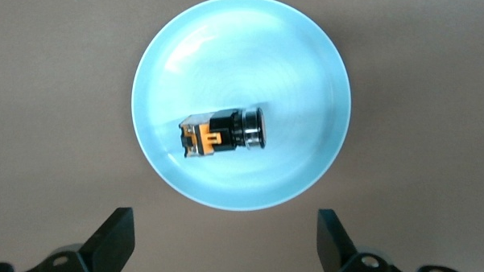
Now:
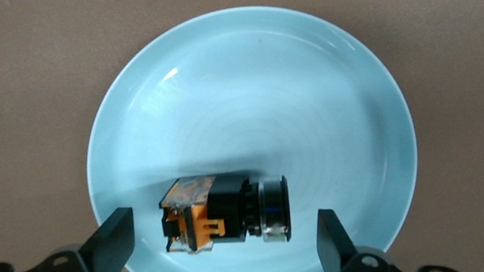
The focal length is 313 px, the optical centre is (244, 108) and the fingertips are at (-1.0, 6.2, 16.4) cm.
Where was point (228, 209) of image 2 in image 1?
[223, 127]
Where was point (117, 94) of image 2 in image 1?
[149, 58]
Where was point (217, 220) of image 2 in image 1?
[216, 134]
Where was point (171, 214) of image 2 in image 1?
[187, 132]
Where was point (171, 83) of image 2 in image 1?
[184, 50]
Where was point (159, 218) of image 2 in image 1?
[179, 136]
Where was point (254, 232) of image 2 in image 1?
[241, 143]
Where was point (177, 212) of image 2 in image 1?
[190, 130]
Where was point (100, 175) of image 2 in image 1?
[140, 113]
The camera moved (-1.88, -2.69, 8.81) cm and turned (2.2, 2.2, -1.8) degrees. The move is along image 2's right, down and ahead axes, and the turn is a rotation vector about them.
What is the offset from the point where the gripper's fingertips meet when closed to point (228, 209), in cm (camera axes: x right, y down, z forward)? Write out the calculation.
Same point in image 1: (223, 127)
Lens distortion: small
Without the rotation = (223, 127) rotated by (-2.2, -2.2, 1.8) degrees = (210, 138)
Disparity in y = 138 - 209 = -71 px
Pixels from centre = 138 - 108 = 30 px
Depth = (focal length · move down - pixels from centre · move ahead) / disparity = (313 · (-2.69) - 30 · 8.81) / (-71) = (-841.97 - 264.3) / (-71) = -1106.27 / (-71) = 15.6 cm
Right of the camera = (x - centre x) · depth / focal length = (228 - 244) · 15.6 / 313 = -0.8 cm
Down from the camera = (y - centre y) · depth / focal length = (209 - 108) · 15.6 / 313 = 5.0 cm
From the fingertips = (right, down, depth) - fingertips = (-0.8, 5.0, 15.6) - (-1.0, 6.2, 16.4) = (0.2, -1.2, -0.8) cm
Would closing now pinch that exact spot? maybe
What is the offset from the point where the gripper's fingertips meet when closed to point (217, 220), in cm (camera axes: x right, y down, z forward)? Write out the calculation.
Same point in image 1: (216, 134)
Lens distortion: small
Without the rotation = (216, 134) rotated by (-2.2, -2.2, 1.8) degrees = (203, 145)
Disparity in y = 145 - 220 = -75 px
Pixels from centre = 145 - 108 = 37 px
Depth = (focal length · move down - pixels from centre · move ahead) / disparity = (313 · (-2.69) - 37 · 8.81) / (-75) = (-841.97 - 325.97) / (-75) = -1167.94 / (-75) = 15.6 cm
Right of the camera = (x - centre x) · depth / focal length = (217 - 244) · 15.6 / 313 = -1.3 cm
Down from the camera = (y - centre y) · depth / focal length = (220 - 108) · 15.6 / 313 = 5.6 cm
From the fingertips = (right, down, depth) - fingertips = (-1.3, 5.6, 15.6) - (-1.0, 6.2, 16.4) = (-0.3, -0.6, -0.8) cm
Would closing now pinch that exact spot? yes
